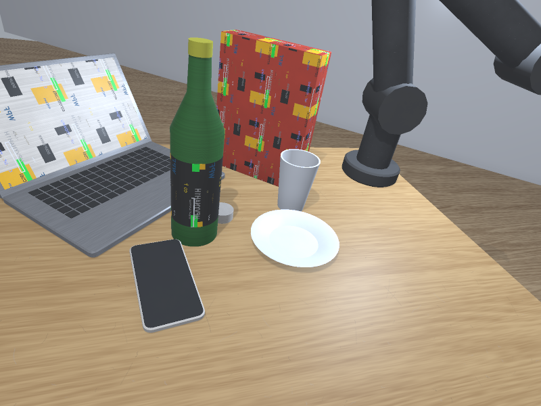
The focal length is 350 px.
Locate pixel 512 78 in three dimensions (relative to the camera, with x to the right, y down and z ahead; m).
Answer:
(0.494, -0.254, 0.710)

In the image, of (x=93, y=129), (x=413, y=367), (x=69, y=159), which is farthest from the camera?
(x=93, y=129)

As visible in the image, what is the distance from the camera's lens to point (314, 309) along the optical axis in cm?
48.9

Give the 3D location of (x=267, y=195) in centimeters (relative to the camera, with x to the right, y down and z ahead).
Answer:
(-0.6, -1.6, 72.1)

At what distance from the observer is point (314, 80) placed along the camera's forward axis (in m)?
0.62

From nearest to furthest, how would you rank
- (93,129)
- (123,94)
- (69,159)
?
1. (69,159)
2. (93,129)
3. (123,94)

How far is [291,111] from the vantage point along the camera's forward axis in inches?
26.14

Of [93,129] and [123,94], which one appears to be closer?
[93,129]

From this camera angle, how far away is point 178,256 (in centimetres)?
52.4

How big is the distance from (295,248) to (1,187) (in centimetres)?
49.8

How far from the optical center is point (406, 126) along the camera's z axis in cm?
74.8

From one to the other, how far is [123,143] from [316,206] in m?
0.44

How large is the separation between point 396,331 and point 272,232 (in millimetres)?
251

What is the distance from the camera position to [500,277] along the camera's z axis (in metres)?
0.61

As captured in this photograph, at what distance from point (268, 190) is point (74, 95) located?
1.403ft

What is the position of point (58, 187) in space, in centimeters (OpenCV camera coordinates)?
(-37.6, -2.7, 61.6)

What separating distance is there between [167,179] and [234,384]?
0.43 metres

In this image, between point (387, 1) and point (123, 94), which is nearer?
point (387, 1)

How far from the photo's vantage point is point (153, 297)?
456 millimetres

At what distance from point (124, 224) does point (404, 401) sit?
464 mm

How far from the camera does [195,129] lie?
1.493ft

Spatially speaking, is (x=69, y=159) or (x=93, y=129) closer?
(x=69, y=159)

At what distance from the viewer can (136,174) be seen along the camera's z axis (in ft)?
2.26
